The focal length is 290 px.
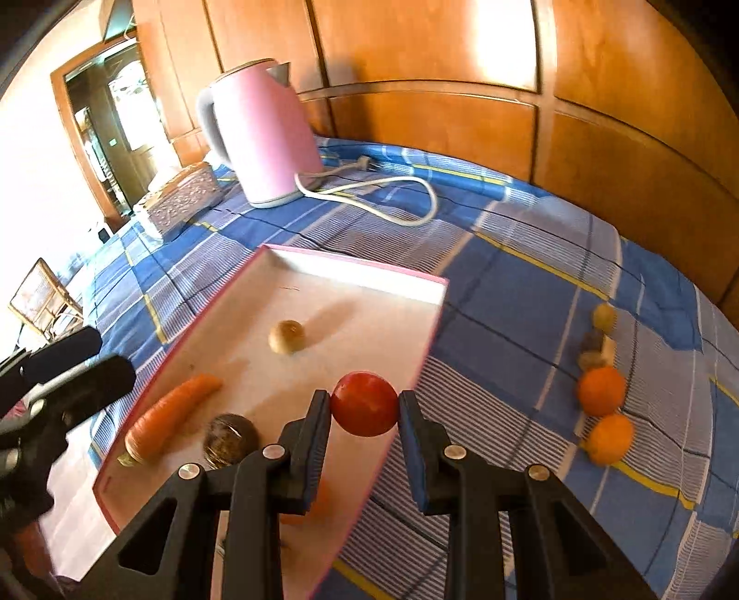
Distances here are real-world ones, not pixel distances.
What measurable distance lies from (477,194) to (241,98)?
36.2 centimetres

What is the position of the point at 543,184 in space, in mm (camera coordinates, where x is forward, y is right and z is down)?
(313, 260, -197)

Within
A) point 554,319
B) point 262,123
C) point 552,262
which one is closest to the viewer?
point 554,319

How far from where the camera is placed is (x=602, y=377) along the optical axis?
141mm

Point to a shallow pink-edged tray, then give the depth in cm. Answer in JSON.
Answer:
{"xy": [351, 268], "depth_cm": 24.6}

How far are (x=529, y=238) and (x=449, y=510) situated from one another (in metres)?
0.297

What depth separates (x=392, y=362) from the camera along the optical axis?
20.2 cm

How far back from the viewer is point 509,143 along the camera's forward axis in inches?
11.92

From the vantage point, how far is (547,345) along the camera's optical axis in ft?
0.646

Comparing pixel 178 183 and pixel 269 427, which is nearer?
pixel 269 427

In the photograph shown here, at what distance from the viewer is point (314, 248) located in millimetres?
313

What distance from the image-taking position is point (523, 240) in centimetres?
26.9

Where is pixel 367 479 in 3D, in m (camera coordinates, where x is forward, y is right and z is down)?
(0.153, 0.002, 0.095)

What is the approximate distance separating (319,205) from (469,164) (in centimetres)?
23.2

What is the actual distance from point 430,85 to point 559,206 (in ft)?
0.837

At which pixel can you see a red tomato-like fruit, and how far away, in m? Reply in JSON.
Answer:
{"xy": [365, 404], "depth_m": 0.113}

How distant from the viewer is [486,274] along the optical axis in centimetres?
25.2

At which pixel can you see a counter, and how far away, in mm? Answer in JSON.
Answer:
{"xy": [531, 277], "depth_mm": 243}

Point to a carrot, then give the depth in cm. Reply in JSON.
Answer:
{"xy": [166, 416], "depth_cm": 17.0}

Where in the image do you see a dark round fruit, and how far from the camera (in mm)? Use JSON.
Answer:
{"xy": [230, 439], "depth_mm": 153}

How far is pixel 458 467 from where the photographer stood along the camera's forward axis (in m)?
0.070

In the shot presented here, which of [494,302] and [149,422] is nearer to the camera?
[149,422]

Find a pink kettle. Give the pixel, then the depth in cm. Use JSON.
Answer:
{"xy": [268, 139], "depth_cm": 33.1}
